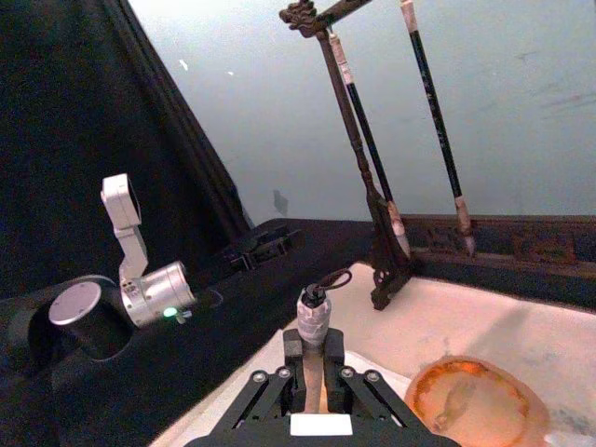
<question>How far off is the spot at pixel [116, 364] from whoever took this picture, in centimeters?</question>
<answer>63.0 cm.</answer>
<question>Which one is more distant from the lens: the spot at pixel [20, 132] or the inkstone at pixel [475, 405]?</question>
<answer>The spot at pixel [20, 132].</answer>
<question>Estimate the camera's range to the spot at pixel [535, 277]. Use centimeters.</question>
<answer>40.3 cm.</answer>
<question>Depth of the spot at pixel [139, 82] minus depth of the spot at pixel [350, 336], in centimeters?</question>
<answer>50.9 cm.</answer>
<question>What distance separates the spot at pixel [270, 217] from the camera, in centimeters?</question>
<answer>102.5 cm.</answer>
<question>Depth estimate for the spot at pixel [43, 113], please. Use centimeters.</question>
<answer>82.0 cm.</answer>
